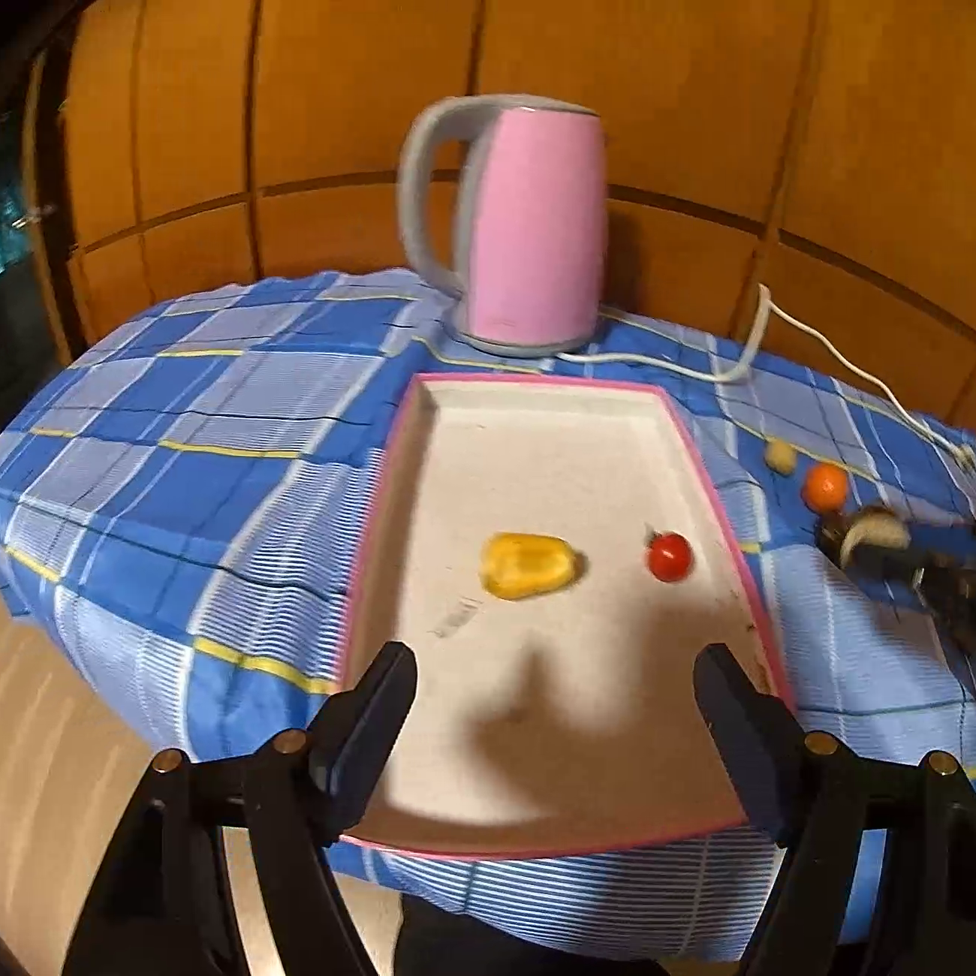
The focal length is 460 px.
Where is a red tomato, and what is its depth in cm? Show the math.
Pixel: (669, 555)
Edges: (666, 532), (673, 583)
Size in pixels = √((673 - 666)² + (583 - 532)²) = 51 px
True size ≈ 2.7 cm
Distance = focal length · true size / size in pixels = 460 · 2.7 / 51 = 24.4 cm
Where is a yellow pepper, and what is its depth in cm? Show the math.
Pixel: (528, 564)
Edges: (530, 598), (533, 534)
Size in pixels = √((533 - 530)² + (598 - 534)²) = 64 px
True size ≈ 3.0 cm
Distance = focal length · true size / size in pixels = 460 · 3.0 / 64 = 21.6 cm
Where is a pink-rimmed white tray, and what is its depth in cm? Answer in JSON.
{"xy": [550, 450], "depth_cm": 31.3}
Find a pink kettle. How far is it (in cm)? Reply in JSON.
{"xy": [528, 233], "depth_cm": 32.4}
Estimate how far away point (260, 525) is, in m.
0.240
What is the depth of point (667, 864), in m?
0.148
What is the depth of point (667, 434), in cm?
32.0
